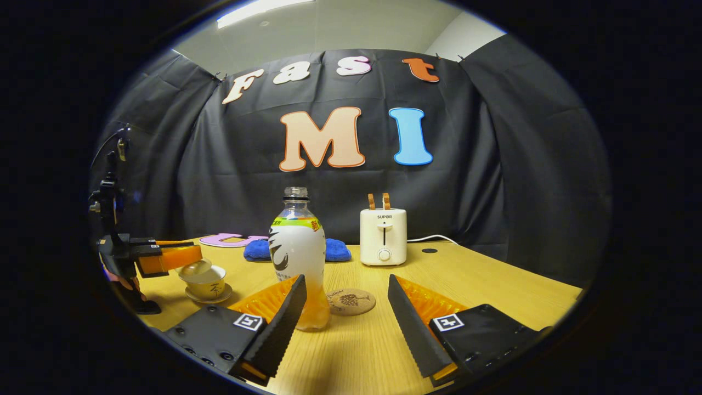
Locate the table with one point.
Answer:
[493, 285]

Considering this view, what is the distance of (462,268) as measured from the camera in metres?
0.375

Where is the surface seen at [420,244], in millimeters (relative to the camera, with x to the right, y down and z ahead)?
(296, 204, 698)

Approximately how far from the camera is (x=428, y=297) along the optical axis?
9.9cm

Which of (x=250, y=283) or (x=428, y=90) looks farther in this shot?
(x=428, y=90)

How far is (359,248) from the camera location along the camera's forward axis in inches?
26.64

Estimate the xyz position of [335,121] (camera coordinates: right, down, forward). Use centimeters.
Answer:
(-7.1, -41.5, 71.8)

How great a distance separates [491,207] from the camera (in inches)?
25.34

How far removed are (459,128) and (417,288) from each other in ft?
2.859

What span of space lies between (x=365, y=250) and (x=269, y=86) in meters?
1.133

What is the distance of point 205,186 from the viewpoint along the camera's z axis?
0.791 meters

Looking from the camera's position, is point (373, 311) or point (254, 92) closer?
point (373, 311)

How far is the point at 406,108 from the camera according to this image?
0.699 metres

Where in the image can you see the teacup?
(207, 281)

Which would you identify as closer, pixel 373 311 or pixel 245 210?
pixel 373 311

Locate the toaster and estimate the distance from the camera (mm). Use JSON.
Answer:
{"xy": [383, 236], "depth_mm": 453}

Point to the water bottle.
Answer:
(299, 257)

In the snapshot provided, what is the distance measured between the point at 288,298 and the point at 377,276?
0.346 metres

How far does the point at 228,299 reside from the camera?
8.39 inches

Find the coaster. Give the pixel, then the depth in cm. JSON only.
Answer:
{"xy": [351, 300], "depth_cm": 27.2}

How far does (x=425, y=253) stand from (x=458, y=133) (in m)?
0.638

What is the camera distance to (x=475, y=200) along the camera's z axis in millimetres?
664
